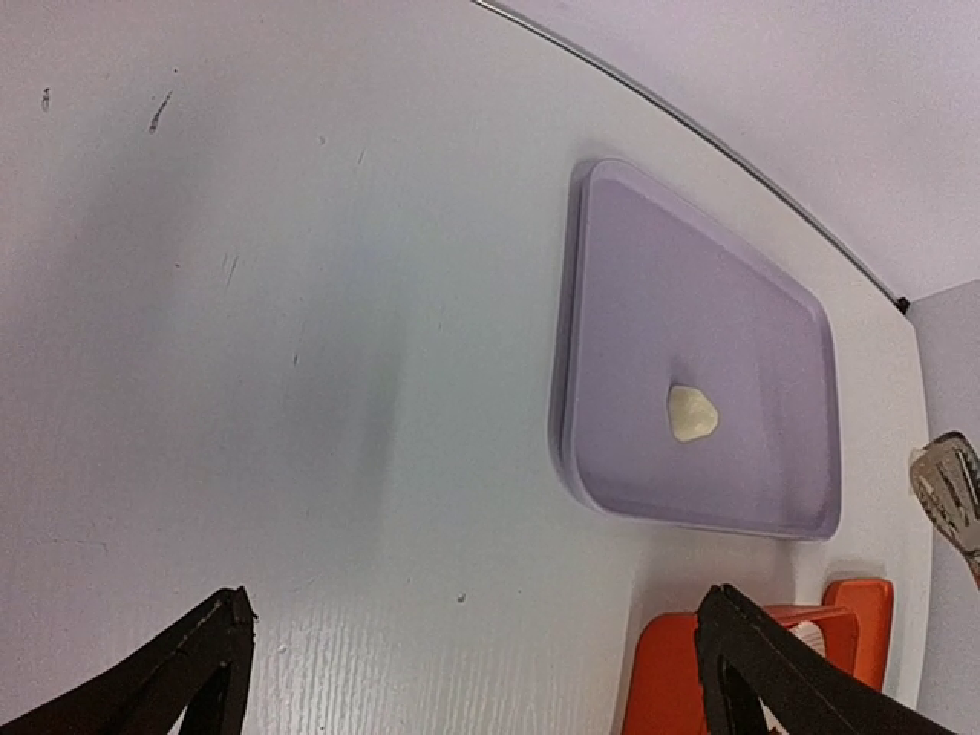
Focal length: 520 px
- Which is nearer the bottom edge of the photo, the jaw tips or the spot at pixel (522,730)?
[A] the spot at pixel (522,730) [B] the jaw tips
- A
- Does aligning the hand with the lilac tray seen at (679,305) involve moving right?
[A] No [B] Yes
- B
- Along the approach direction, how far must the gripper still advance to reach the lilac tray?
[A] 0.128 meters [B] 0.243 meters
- B
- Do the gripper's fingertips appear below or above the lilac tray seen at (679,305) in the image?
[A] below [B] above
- A
